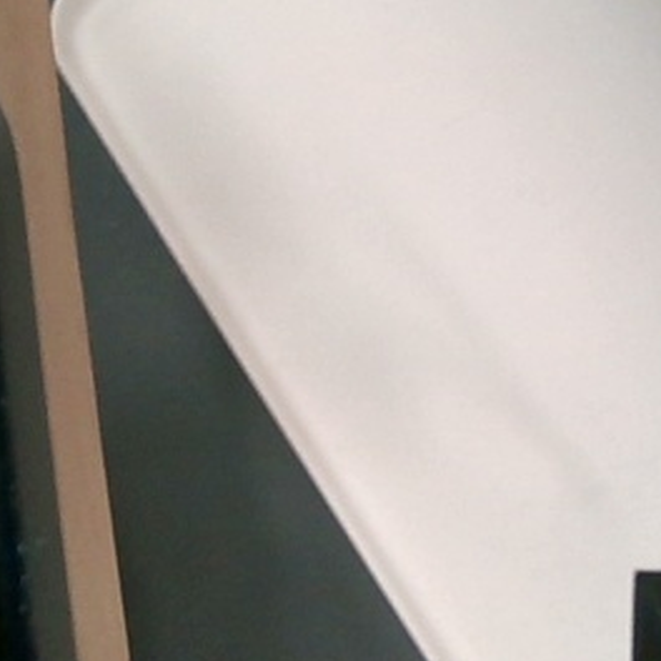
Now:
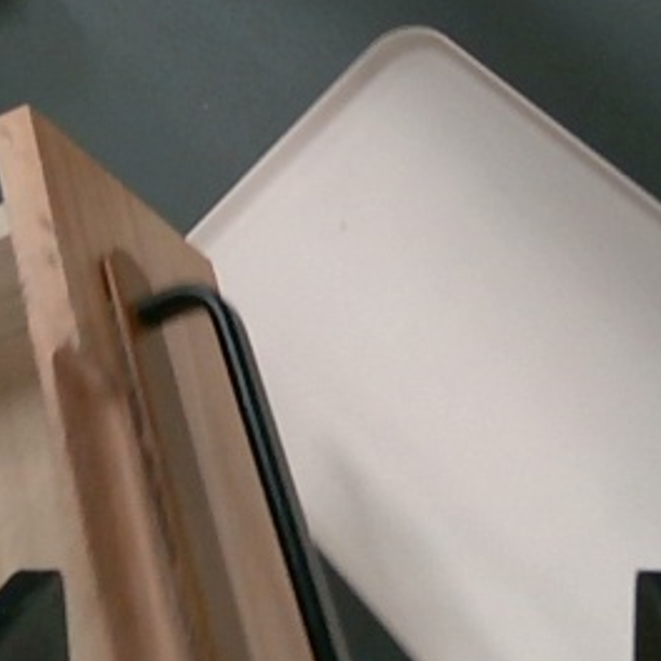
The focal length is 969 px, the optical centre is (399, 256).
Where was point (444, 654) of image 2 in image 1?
[419, 577]
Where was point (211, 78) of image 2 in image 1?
out of view
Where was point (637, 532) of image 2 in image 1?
out of view
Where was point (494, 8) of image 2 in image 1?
out of view
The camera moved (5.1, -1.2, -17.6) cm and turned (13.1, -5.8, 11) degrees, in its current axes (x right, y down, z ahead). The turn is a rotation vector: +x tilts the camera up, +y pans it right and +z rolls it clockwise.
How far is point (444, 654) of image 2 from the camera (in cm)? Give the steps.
In image 1: (419, 577)
Lens distortion: small
Without the rotation = (419, 577) rotated by (-13.1, 5.8, -11) degrees = (617, 831)
Disparity in y = 831 - 654 = 177 px
Pixels from centre = 831 - 256 = 575 px
Depth = (focal length * move down - pixels from centre * move ahead) / disparity = (969 * (-1.2) - 575 * (-17.6)) / 177 = (-1162.8 - (-10120)) / 177 = 8957.2 / 177 = 50.6 cm
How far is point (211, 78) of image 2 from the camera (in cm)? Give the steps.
In image 1: out of view, so can't triangulate
Depth ~ 65.4 cm
